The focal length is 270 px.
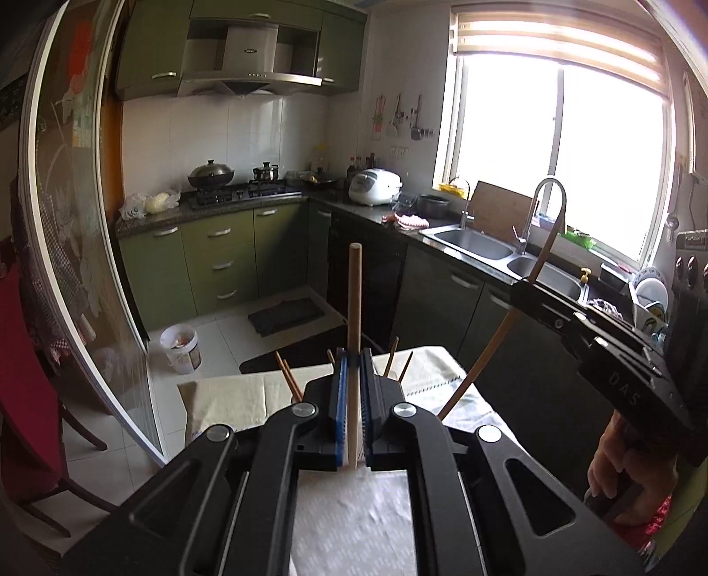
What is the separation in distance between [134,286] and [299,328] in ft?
3.71

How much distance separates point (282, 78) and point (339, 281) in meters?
1.40

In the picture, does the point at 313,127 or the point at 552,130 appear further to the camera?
the point at 313,127

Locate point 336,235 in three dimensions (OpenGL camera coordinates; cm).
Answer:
(-8.9, 33.2, -161.2)

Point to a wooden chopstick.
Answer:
[354, 301]

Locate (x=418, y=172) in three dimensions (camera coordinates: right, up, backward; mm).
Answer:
(445, 791, -1667)

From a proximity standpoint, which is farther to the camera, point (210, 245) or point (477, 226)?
point (210, 245)

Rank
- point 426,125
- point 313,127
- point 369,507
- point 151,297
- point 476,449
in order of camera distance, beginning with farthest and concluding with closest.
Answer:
point 313,127 → point 426,125 → point 151,297 → point 369,507 → point 476,449

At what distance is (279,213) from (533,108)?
172.0 centimetres

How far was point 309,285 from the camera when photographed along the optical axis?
2094 millimetres

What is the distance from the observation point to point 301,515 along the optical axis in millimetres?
301

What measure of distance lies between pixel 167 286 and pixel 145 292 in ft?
0.51

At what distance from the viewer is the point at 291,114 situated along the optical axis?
1.88 meters

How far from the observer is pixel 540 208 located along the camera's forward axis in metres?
1.19

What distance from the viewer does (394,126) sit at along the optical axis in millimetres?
1678

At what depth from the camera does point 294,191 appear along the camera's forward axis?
70.58 inches

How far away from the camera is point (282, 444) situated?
0.07 metres

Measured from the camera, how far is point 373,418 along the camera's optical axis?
3.04 inches
